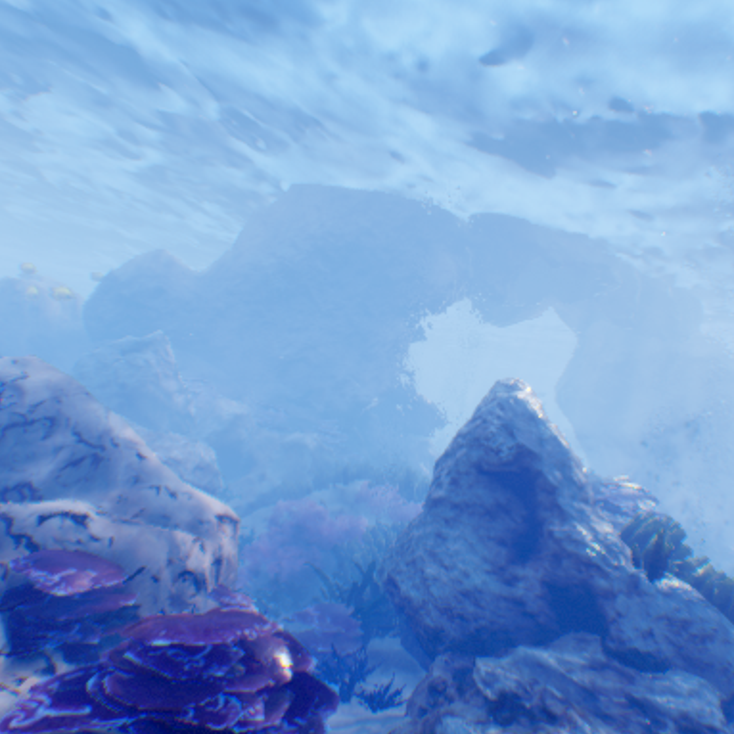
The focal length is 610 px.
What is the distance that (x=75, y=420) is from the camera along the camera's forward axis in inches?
339

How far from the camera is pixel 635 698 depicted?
6.01 m

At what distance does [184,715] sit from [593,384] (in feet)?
97.3

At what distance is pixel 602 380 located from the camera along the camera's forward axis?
3022 cm

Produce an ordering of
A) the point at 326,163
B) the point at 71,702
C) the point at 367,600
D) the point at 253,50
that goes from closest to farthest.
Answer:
the point at 71,702, the point at 367,600, the point at 253,50, the point at 326,163

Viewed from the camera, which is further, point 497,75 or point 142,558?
point 497,75

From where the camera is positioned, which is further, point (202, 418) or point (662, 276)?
point (662, 276)

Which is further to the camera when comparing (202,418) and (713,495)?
(713,495)

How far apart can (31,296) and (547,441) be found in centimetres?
2238

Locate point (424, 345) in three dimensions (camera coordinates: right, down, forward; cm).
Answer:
(751, -287, 7631)

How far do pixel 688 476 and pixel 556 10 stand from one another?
77.0 feet

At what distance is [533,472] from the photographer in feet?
26.8

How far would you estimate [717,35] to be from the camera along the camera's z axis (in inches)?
456

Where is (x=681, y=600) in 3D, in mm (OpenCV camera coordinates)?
(3529, 2588, 6735)

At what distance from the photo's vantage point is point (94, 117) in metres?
23.6

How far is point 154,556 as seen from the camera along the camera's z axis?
6.58 metres

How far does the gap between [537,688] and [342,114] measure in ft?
56.4

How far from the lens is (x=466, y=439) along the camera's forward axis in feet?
28.7

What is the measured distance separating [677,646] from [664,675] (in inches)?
15.8

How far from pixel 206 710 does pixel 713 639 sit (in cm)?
532

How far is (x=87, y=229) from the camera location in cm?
4524

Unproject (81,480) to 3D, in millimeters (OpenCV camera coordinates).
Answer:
(-3484, 1360, 8100)

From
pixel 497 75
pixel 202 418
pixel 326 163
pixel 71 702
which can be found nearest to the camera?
pixel 71 702
